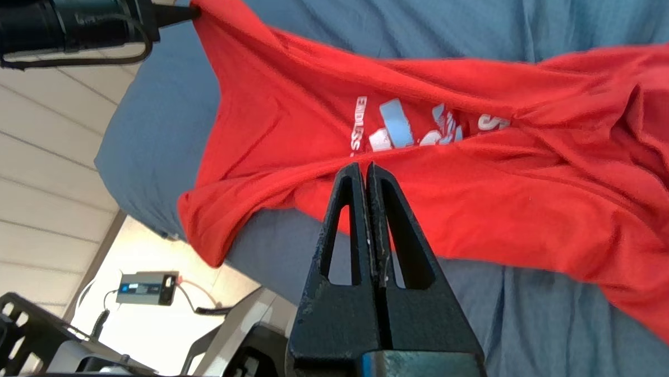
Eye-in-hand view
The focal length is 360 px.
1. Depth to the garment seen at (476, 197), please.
It's about 12.4 in away.
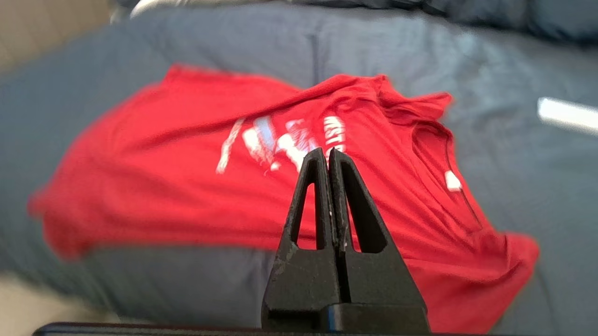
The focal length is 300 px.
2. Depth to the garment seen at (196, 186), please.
It's about 15.1 in away.
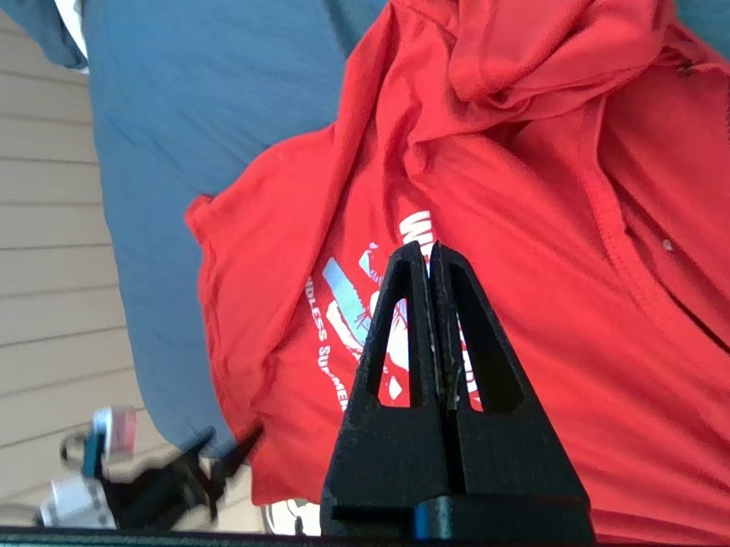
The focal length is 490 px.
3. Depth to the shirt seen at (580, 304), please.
It's about 10.2 in away.
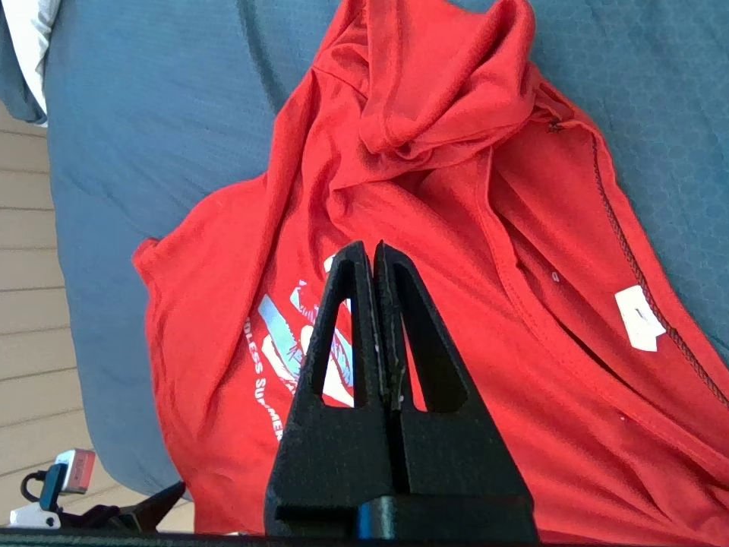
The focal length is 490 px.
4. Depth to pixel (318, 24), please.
It's about 16.0 in away.
